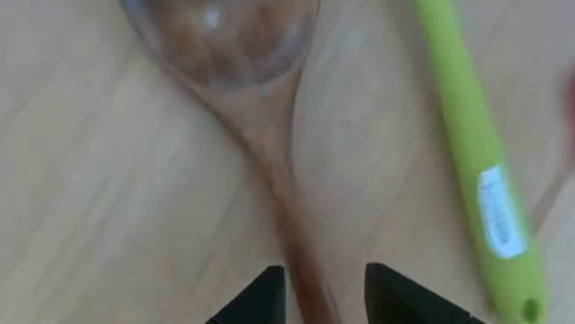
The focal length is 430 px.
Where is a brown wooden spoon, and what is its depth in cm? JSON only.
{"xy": [222, 17], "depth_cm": 12.0}
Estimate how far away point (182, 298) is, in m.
0.135
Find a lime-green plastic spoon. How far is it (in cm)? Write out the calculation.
Pixel: (507, 252)
Opposite edges: (451, 152), (499, 136)
Apparent size = sqrt((499 - 451)^2 + (152 - 136)^2) = 51 px
Real size: about 1.6 cm
Depth = focal length * real size / apparent size = 430 * 1.6 / 51 = 13.5 cm
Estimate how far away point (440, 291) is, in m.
0.148
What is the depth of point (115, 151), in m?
0.130
